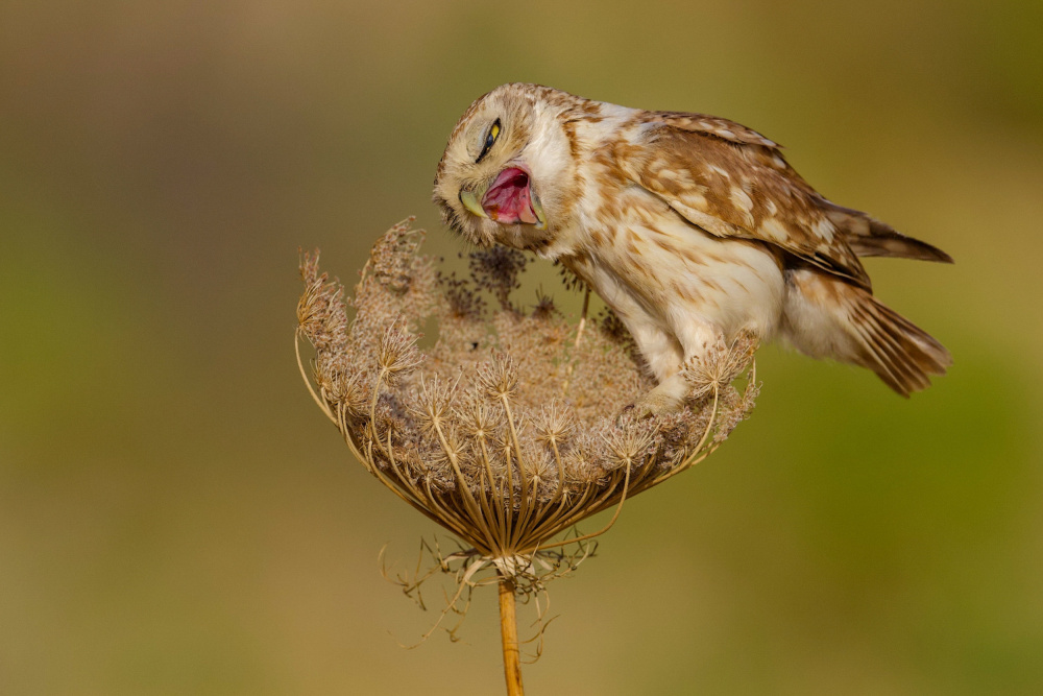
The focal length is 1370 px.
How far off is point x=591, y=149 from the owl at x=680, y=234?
About 0.048 m.
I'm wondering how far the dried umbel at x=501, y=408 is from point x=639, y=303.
About 0.097 m.
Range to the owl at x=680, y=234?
About 0.528 m.
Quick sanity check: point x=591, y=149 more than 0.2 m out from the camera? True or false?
True.
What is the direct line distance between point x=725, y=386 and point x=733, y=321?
About 0.052 m.
